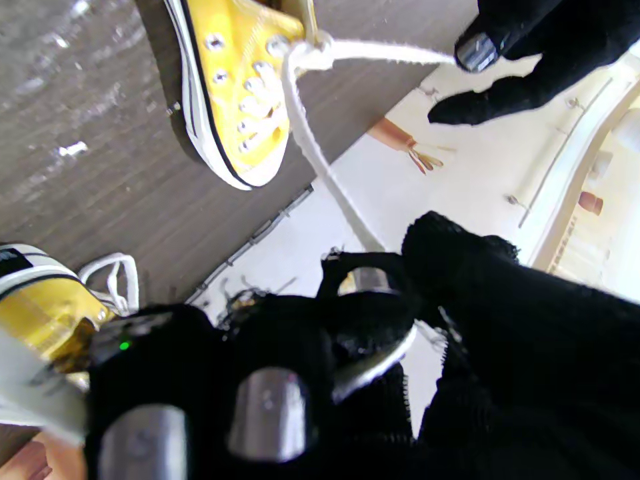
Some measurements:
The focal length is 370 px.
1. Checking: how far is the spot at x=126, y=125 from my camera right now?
22.4 cm
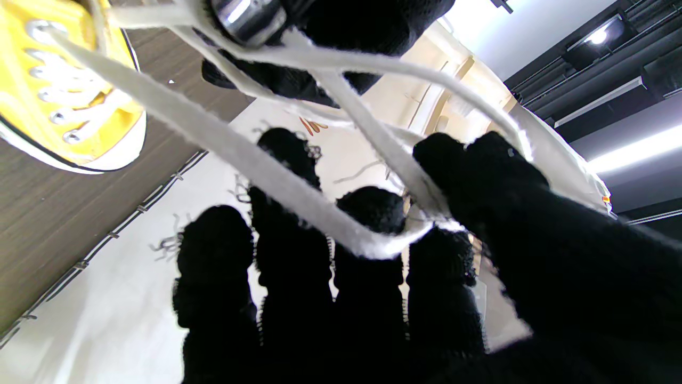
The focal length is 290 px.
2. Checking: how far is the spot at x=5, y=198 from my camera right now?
21.4 cm
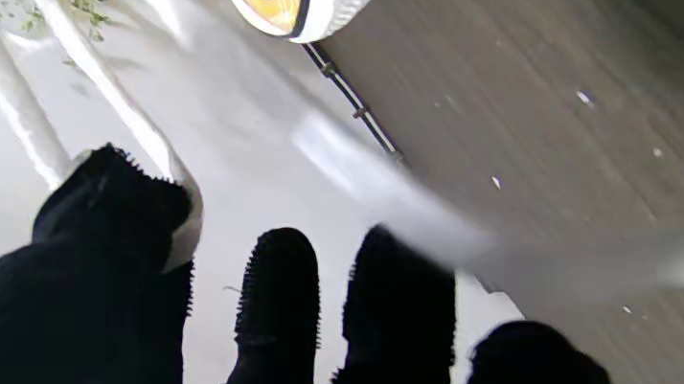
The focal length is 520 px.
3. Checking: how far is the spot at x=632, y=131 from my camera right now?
13.9 cm
